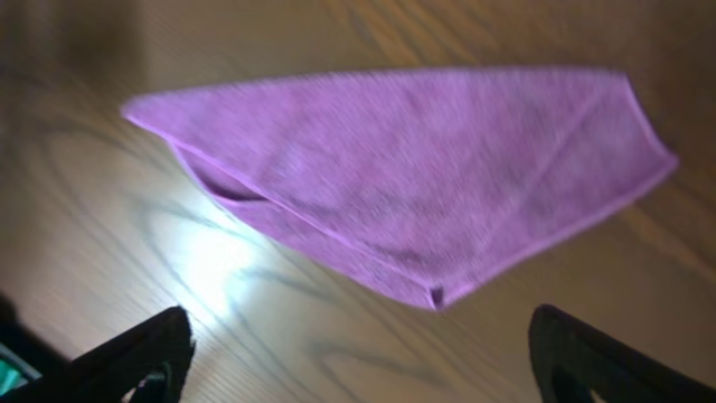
From the end effector fingertips to the cloth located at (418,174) it is 0.199 metres.
